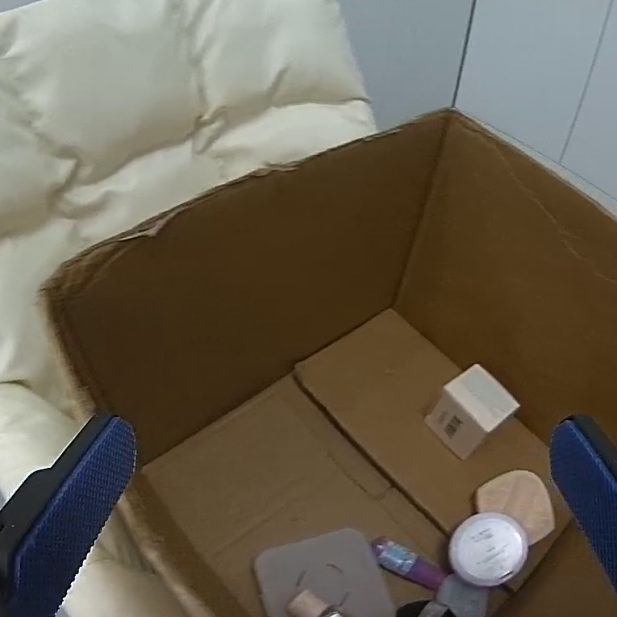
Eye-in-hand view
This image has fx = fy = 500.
| proximity winner the small white carton located at x=473, y=406 vs the purple tube located at x=407, y=561 | The purple tube |
| width across the small white carton located at x=473, y=406 | 67 mm |
| the open cardboard box located at x=506, y=214 z distance from camera | 344 mm |
| the round white compact located at x=488, y=548 or the cream padded chair located at x=86, y=151 farther away | The cream padded chair |
